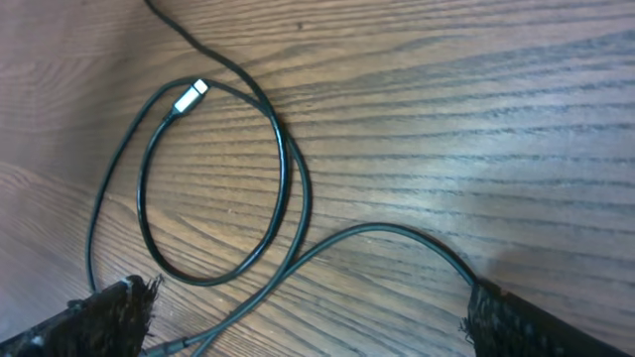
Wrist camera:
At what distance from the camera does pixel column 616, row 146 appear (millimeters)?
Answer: 118
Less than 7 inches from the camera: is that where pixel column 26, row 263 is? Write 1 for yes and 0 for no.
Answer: 0
